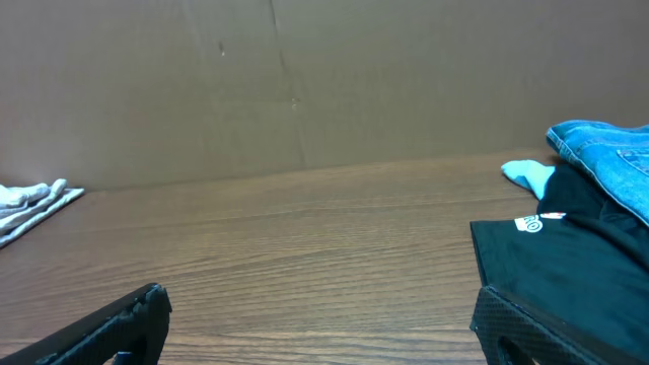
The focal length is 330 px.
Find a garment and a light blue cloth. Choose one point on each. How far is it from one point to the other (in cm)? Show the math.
Garment: pixel (604, 148), depth ≈ 39.5 cm
Light blue cloth: pixel (530, 173), depth ≈ 46.4 cm
Gap in the image plane ≈ 5.5 cm
Depth gap = 46.4 - 39.5 = 6.9 cm
Total distance = sqrt(gap in the image plane^2 + depth gap^2) = sqrt(5.5^2 + 6.9^2) = 8.8 cm
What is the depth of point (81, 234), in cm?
55.0
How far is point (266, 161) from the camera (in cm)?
64.8
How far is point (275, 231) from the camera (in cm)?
46.7
